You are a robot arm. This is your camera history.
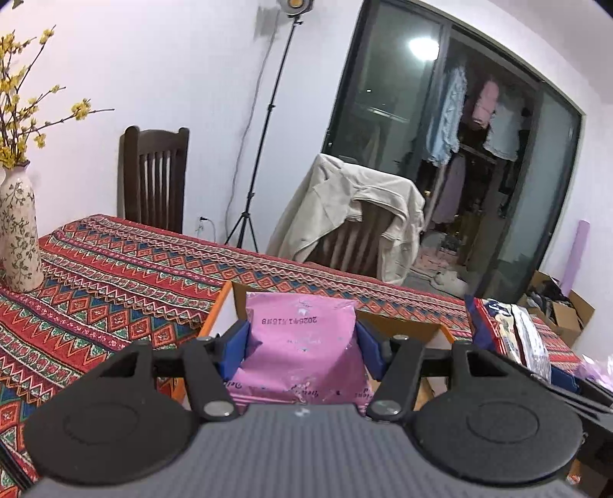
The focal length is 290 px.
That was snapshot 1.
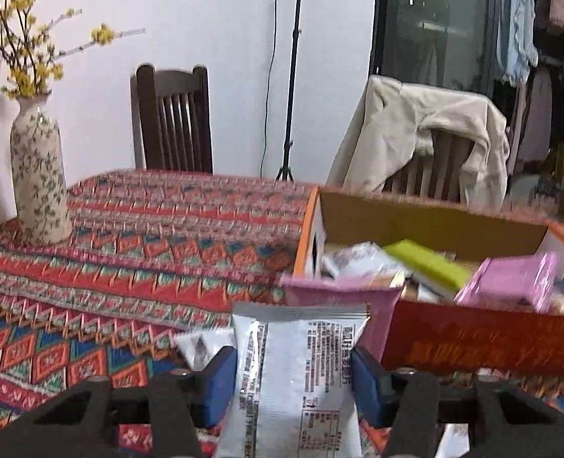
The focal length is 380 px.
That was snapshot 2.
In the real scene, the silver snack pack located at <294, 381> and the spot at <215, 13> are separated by 133.7 cm, point to point.
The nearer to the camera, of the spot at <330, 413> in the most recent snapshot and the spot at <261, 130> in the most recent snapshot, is the spot at <330, 413> in the most recent snapshot.
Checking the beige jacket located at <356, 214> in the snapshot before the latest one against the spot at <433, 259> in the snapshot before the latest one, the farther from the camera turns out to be the spot at <433, 259> in the snapshot before the latest one.
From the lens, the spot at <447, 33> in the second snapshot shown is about 180.1 cm away.
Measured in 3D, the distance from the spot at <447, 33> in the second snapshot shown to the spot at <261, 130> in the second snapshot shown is 120.7 cm.
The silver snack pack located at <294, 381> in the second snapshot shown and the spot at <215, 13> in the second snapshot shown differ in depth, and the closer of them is the silver snack pack located at <294, 381> in the second snapshot shown.
